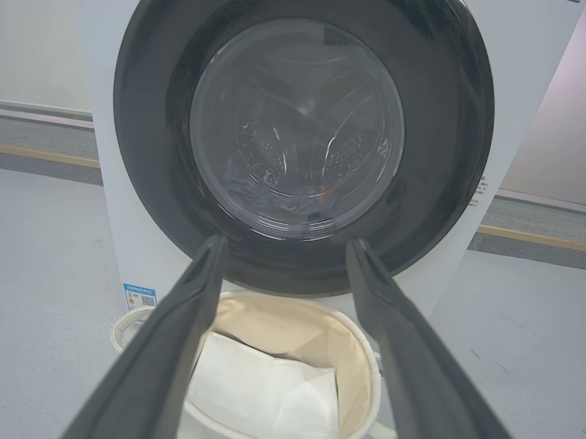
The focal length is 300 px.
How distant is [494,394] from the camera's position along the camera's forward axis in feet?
2.079

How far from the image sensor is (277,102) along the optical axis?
413 millimetres

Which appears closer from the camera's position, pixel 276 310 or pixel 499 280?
pixel 276 310

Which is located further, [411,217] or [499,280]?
[499,280]

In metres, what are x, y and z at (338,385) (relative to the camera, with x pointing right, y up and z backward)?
(0.078, -0.285, -0.511)

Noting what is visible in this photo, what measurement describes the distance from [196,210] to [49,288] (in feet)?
1.896

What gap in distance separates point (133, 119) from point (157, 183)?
93mm

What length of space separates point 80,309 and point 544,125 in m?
1.764

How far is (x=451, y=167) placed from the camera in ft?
1.206

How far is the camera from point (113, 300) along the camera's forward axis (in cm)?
73.8

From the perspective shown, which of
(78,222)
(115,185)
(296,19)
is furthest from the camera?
(78,222)

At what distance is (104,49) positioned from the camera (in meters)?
0.373

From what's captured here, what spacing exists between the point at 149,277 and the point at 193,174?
24.4 centimetres

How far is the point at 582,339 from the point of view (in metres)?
0.815

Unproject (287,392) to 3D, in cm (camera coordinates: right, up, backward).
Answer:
(-1.0, -29.9, -51.7)

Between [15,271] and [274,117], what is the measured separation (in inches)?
33.39

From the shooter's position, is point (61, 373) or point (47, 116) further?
point (47, 116)

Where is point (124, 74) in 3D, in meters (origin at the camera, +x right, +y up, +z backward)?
(-0.206, 0.178, -0.357)

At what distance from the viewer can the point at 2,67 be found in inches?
44.47

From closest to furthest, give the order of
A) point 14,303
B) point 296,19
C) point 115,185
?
point 296,19, point 115,185, point 14,303

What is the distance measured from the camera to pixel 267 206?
506 mm

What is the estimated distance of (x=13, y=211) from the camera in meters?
1.008

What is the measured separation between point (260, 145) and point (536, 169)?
143.5cm
